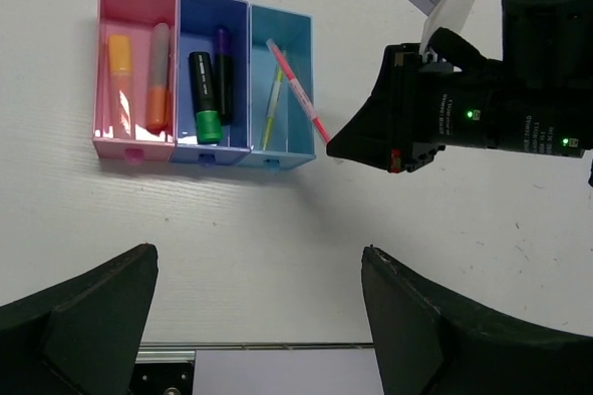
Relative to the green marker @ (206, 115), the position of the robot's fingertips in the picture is lower.
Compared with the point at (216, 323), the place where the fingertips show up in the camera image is higher.
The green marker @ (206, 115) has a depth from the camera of 44.6 cm.
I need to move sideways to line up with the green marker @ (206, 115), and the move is 7.1 cm to the left.
